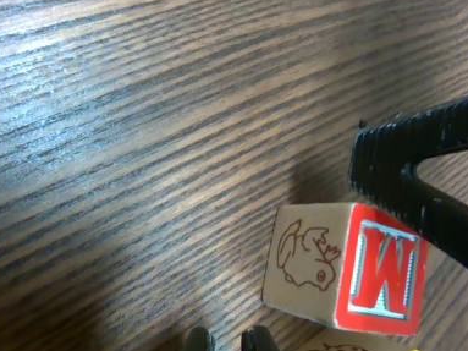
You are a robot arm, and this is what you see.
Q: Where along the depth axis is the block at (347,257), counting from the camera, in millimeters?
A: approx. 95 millimeters
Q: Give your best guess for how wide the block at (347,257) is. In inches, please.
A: approx. 1.2 inches
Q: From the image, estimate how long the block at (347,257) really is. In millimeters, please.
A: approx. 42 millimeters
